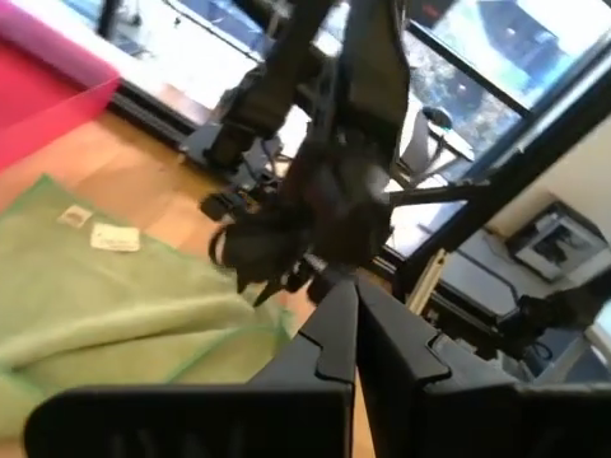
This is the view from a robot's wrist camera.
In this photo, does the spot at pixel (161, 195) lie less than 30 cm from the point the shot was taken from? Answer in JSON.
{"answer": false}
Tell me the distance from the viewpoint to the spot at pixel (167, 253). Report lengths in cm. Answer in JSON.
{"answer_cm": 50.6}
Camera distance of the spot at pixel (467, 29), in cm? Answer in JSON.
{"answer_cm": 300.1}
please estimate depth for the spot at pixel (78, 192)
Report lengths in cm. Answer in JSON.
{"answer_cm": 49.7}
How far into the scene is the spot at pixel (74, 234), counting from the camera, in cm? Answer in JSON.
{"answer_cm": 45.7}
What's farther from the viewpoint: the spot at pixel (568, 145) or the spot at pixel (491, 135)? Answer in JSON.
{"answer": "spot at pixel (491, 135)"}
